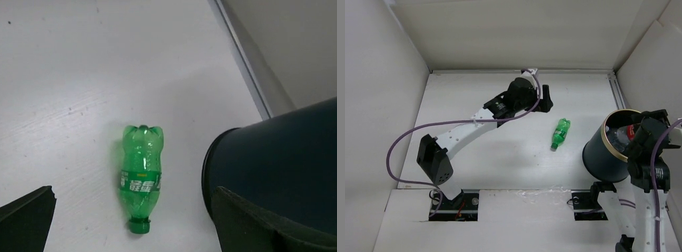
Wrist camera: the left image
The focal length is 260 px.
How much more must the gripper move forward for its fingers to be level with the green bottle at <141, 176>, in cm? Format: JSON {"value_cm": 13.3}
